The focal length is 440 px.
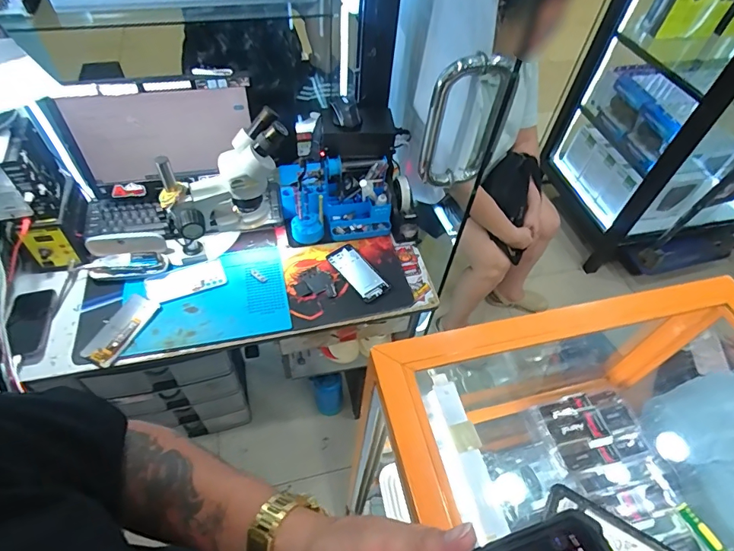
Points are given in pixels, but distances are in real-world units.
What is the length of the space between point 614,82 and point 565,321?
5.499 ft

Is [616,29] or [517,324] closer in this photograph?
[517,324]

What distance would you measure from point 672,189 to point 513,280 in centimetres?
84.9

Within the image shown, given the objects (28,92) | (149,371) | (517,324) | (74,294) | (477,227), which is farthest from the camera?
(477,227)

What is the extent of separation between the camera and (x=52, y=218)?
840mm

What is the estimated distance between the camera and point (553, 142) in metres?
2.125

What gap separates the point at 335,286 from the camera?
0.969 metres

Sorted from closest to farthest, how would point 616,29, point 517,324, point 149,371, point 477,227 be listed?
point 517,324, point 149,371, point 477,227, point 616,29

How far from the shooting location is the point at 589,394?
689mm

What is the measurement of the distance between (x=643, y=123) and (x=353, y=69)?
3.966 feet

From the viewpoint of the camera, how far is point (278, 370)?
1561mm

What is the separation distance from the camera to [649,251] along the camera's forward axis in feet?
5.896

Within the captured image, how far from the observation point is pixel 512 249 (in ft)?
4.489

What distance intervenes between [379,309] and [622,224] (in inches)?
52.71

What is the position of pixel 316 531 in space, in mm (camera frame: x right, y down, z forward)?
(-32, 162, 277)

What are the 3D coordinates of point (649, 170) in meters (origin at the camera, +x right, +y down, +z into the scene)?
(1.033, -0.382, 1.619)

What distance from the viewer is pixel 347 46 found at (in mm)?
1011

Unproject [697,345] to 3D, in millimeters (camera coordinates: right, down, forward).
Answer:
(706, 151, 950)

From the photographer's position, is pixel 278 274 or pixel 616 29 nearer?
pixel 278 274

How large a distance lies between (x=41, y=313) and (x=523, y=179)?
4.264 ft

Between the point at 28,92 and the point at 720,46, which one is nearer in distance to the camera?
the point at 28,92

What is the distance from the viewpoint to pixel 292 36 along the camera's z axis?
173.1cm

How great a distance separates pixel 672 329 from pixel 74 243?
1.073 meters
